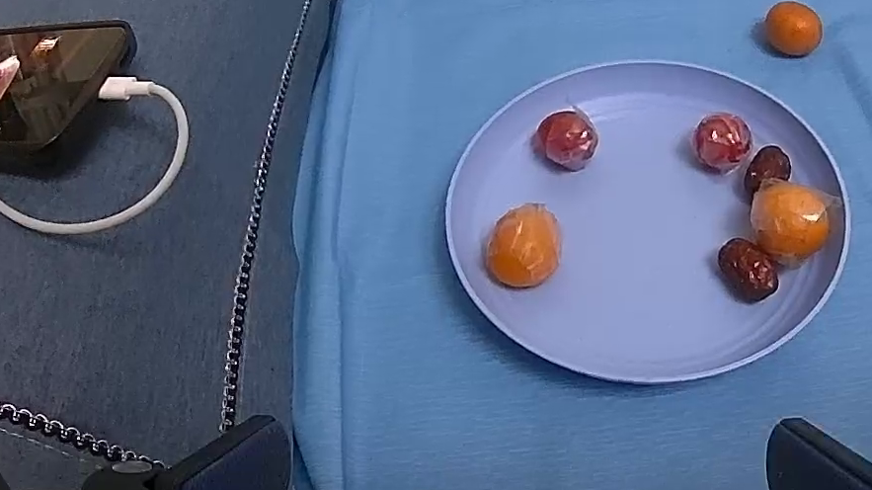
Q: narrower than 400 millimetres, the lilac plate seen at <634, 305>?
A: yes
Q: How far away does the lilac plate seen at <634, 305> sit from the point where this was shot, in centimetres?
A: The lilac plate seen at <634, 305> sits about 35.0 centimetres away.
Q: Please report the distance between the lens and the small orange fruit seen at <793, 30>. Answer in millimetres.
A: 434 millimetres or so.
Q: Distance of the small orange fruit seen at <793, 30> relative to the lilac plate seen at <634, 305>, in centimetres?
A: About 22.0 centimetres.
